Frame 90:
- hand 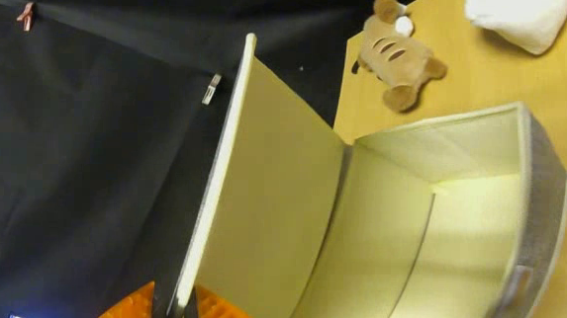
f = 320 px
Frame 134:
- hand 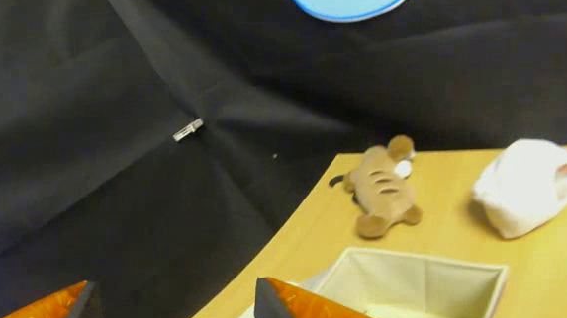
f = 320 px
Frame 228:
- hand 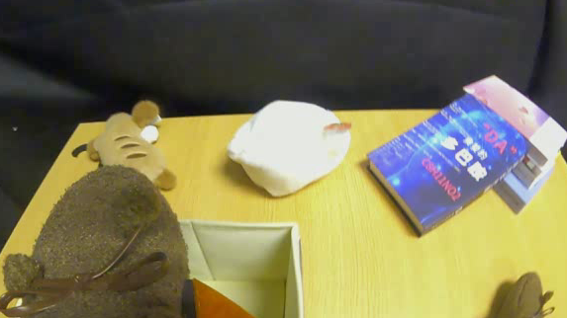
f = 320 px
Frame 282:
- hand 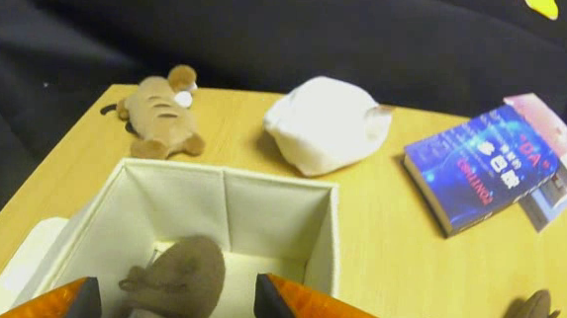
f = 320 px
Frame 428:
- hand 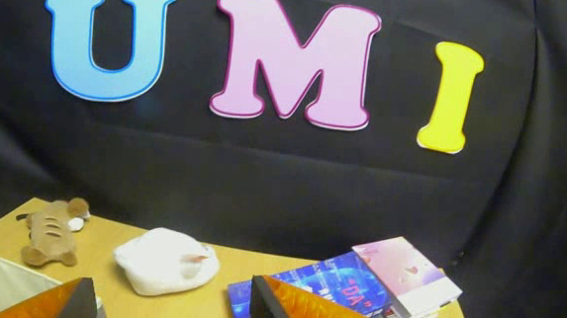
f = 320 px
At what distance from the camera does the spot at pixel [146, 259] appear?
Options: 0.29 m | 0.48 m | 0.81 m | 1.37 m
0.48 m
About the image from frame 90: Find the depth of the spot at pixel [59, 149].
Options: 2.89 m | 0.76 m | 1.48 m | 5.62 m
0.76 m
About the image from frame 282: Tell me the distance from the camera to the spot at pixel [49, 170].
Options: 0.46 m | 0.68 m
0.46 m
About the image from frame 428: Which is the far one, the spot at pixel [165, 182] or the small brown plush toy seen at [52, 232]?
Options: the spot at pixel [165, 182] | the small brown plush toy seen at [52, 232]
the spot at pixel [165, 182]
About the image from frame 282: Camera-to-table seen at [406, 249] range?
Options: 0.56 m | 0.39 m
0.39 m
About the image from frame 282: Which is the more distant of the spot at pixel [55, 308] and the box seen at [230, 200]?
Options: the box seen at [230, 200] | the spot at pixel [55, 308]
the box seen at [230, 200]
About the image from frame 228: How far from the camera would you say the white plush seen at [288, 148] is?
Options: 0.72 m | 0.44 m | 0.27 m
0.44 m
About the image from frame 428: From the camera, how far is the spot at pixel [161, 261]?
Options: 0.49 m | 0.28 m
0.49 m
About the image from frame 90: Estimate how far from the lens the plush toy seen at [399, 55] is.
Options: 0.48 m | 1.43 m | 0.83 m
0.48 m
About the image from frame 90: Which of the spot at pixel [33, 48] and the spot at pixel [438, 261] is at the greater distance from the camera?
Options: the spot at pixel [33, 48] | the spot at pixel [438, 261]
the spot at pixel [33, 48]
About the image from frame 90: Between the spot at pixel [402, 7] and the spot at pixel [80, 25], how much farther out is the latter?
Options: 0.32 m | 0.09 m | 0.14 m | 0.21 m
0.32 m
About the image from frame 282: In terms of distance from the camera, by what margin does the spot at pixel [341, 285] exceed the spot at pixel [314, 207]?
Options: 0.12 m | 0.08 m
0.08 m
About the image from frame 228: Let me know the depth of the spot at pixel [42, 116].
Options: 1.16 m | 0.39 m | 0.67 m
0.67 m
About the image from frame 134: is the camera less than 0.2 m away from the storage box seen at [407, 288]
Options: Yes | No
No
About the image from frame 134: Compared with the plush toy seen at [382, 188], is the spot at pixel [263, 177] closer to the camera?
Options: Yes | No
No
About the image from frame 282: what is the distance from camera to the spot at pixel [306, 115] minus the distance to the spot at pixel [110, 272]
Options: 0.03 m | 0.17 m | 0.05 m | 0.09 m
0.17 m
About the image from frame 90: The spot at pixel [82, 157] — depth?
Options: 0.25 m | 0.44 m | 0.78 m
0.78 m
